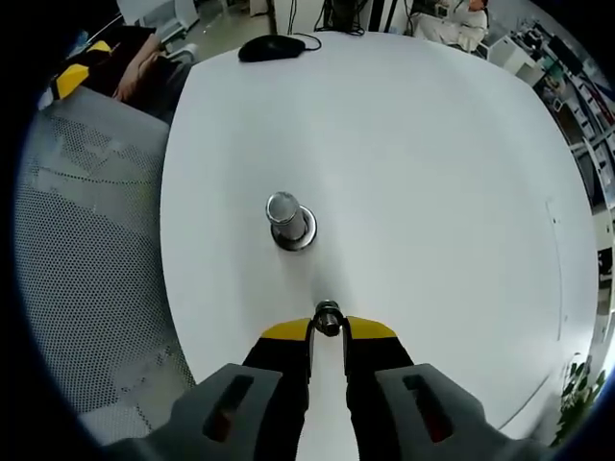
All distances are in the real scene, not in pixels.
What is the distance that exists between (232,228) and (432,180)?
0.679ft

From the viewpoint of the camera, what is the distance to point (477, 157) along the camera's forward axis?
0.647 ft

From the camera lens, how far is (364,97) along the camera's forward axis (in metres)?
0.211

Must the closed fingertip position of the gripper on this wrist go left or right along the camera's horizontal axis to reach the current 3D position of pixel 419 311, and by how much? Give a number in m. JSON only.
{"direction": "right", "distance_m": 0.079}

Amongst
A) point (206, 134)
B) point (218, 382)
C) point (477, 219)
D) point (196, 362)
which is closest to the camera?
point (218, 382)

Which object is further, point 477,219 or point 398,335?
point 477,219

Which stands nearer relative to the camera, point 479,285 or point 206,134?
point 479,285

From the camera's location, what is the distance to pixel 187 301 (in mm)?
159

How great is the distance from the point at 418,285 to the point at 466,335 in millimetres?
91

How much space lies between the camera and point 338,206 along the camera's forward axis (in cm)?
17.9

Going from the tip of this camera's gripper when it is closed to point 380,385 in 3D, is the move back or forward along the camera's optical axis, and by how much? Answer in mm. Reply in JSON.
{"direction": "back", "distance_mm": 79}

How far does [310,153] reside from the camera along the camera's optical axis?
0.627ft

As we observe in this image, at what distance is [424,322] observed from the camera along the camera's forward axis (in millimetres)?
157

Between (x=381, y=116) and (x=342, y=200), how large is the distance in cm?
12.0

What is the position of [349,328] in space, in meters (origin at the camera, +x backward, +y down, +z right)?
(-0.090, 0.048, 0.014)

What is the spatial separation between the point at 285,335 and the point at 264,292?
86mm

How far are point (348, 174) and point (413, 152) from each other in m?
0.083

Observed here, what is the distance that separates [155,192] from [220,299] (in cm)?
17.1

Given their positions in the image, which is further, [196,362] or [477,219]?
[477,219]

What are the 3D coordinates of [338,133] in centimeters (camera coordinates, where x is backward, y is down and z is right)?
(-19.7, -10.3, 2.0)

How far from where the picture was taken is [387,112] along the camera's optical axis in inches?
8.10

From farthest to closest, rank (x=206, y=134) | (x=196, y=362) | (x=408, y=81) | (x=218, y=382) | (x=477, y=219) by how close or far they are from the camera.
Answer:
(x=408, y=81) > (x=206, y=134) > (x=477, y=219) > (x=196, y=362) > (x=218, y=382)

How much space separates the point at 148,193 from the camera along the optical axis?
0.188 m

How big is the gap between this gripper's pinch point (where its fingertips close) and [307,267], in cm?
5.2

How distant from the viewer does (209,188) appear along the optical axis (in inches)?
7.21

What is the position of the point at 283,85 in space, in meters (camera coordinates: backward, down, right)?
(-0.216, -0.191, -0.048)

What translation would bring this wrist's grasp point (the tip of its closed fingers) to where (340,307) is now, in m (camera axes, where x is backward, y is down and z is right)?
(-0.033, 0.009, 0.006)
